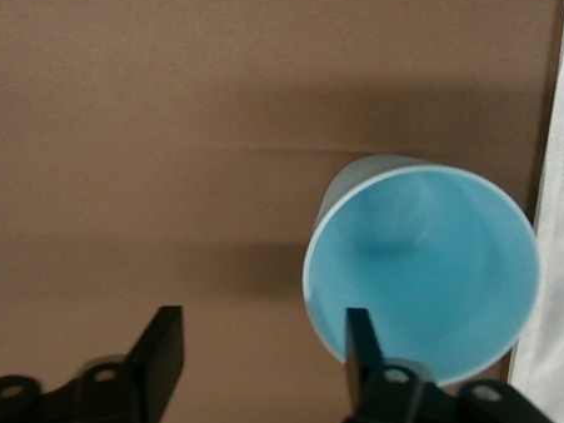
### To aim at the blue cup at (420, 243), where should the TCP go, across and up or down? (in cm) Tell me briefly.
Shift 7.2 cm right and 1.9 cm up.

### What's the approach distance from the fingertips to the blue cup at (420, 243)? (in cm) Tell me briefly.
7.2 cm or so.

